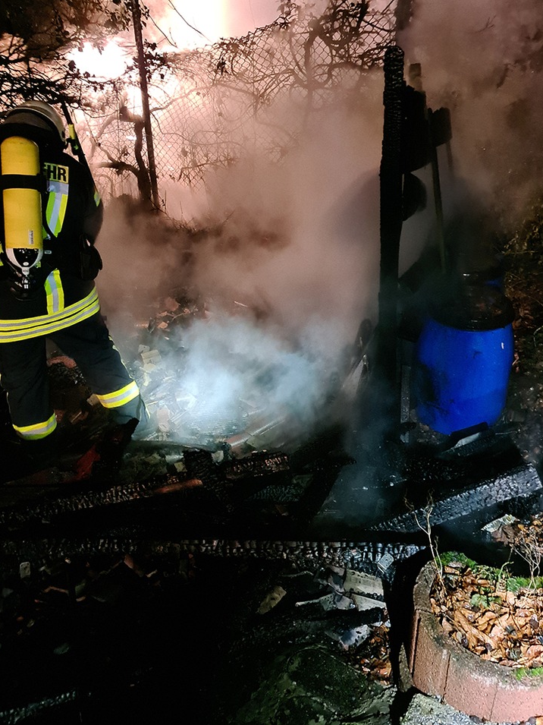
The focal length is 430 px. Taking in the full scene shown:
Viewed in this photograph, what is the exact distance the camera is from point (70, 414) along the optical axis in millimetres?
4645

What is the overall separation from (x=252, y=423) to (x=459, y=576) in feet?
7.88

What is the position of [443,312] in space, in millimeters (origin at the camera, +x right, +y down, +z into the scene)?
(1344, -398, 3363)

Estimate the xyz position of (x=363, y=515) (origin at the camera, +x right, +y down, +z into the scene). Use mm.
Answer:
(692, 1134, 3332)

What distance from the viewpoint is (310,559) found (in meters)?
2.84

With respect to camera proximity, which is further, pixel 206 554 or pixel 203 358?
pixel 203 358

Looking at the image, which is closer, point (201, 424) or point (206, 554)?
point (206, 554)

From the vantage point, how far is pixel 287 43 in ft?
21.4

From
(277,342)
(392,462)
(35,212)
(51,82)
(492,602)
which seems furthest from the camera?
(51,82)

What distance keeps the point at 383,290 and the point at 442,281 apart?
18.3 inches

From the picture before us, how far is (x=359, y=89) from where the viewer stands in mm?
6553

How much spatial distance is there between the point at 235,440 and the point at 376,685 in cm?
219

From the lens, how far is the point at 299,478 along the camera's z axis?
11.9 feet

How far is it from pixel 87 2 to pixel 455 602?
8.83 metres

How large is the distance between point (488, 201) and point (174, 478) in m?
5.51

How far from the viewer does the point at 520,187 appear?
7470 millimetres

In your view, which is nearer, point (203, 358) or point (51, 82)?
point (203, 358)

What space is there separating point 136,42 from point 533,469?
7.19 m

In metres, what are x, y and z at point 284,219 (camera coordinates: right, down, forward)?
(0.21, -2.30, 6.80)

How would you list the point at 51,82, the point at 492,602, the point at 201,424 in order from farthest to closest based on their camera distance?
1. the point at 51,82
2. the point at 201,424
3. the point at 492,602

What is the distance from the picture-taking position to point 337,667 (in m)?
2.48

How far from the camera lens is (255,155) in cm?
736

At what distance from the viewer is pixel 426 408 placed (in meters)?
3.86
